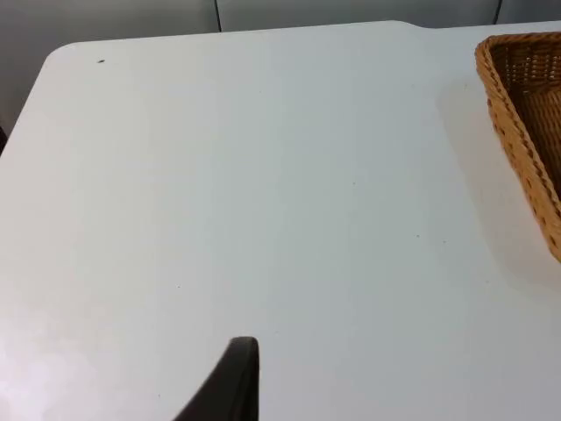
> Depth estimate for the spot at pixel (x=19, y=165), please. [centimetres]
59.5cm.
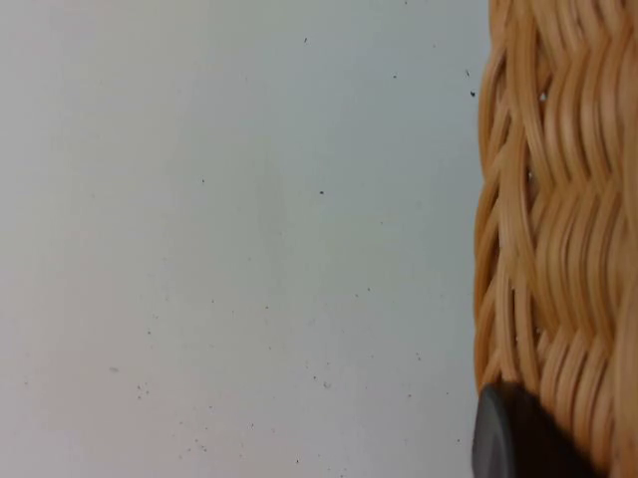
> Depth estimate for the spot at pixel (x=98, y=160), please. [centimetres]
23.1cm.
